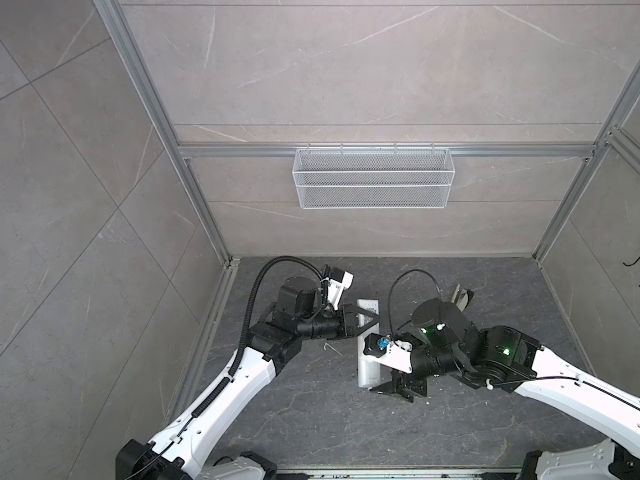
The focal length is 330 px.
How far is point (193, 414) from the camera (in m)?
0.439
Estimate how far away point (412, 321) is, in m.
0.498
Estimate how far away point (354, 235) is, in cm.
119.7
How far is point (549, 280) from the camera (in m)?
1.223
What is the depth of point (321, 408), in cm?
87.7
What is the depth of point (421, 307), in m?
0.513
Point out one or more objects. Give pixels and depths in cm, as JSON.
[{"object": "small white bent wire", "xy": [325, 343], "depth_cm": 99.9}]
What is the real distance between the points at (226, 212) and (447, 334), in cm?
92.8
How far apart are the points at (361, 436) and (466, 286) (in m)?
0.602
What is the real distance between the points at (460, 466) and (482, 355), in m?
0.470
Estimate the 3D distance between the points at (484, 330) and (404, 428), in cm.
45.4
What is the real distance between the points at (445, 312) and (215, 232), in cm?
96.7
